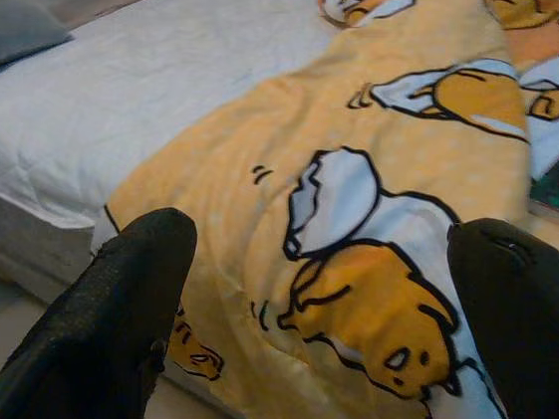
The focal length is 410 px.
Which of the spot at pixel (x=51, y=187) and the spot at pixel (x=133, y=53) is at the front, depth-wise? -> That's the spot at pixel (x=51, y=187).
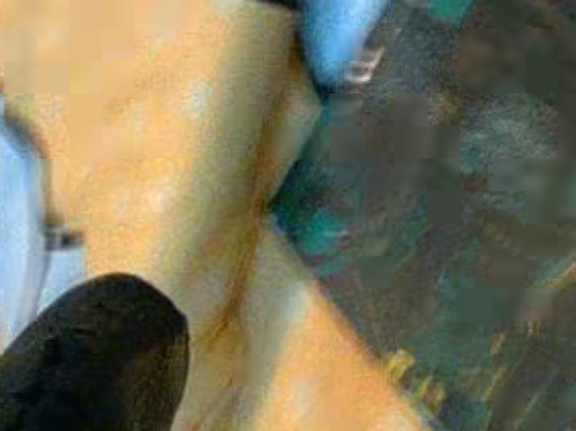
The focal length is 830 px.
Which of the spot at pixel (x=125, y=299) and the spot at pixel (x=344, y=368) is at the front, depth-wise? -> That's the spot at pixel (x=125, y=299).
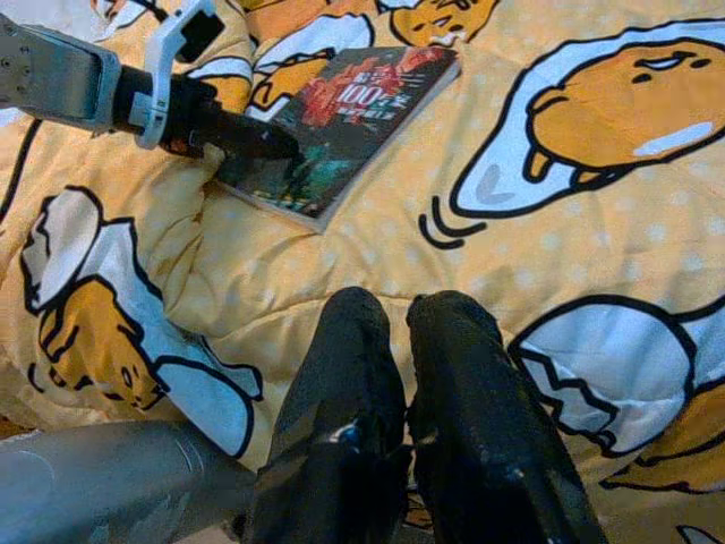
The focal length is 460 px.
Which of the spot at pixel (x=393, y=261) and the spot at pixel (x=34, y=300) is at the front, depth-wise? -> That's the spot at pixel (x=393, y=261).
